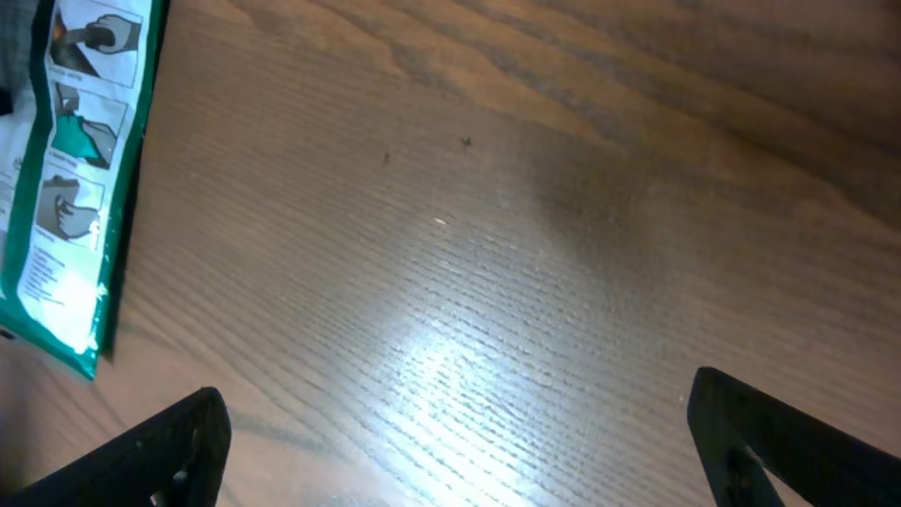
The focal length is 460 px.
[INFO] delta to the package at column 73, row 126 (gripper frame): 211 mm left, 30 mm up, 188 mm forward
